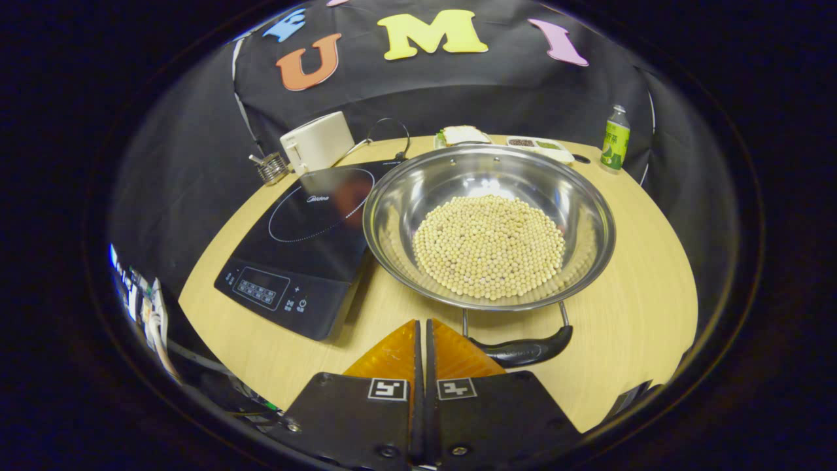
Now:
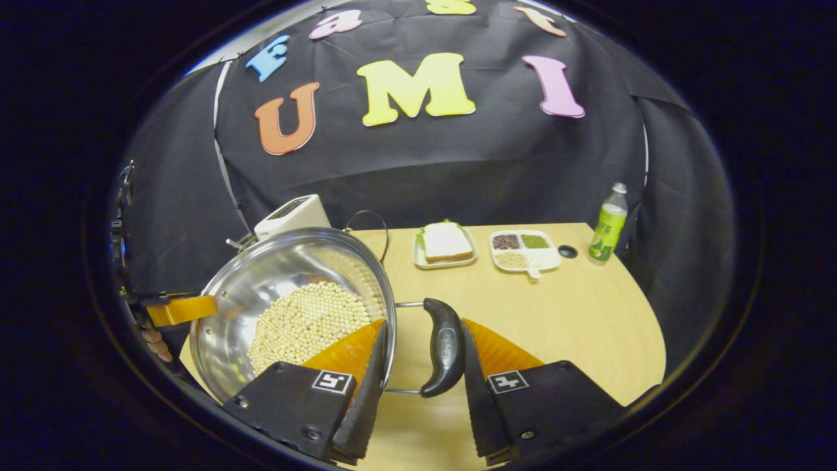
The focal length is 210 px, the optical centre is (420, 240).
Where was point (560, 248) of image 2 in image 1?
[573, 155]
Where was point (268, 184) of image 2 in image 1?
[289, 114]
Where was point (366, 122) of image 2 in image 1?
[387, 56]
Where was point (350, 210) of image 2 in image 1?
[370, 124]
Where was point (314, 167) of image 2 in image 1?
[336, 95]
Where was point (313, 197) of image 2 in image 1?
[336, 113]
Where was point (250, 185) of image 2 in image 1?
[270, 120]
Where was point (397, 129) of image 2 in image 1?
[416, 62]
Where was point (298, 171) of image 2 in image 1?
[320, 99]
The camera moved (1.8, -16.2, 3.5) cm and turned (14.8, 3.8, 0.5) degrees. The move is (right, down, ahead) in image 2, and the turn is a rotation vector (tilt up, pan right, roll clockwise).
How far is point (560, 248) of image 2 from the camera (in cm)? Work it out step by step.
In image 1: (573, 155)
Lens distortion: too large to triangulate
Estimated depth: about 44.1 cm
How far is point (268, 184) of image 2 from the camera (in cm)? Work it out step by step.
In image 1: (289, 114)
Lens distortion: too large to triangulate
Estimated depth: about 66.6 cm
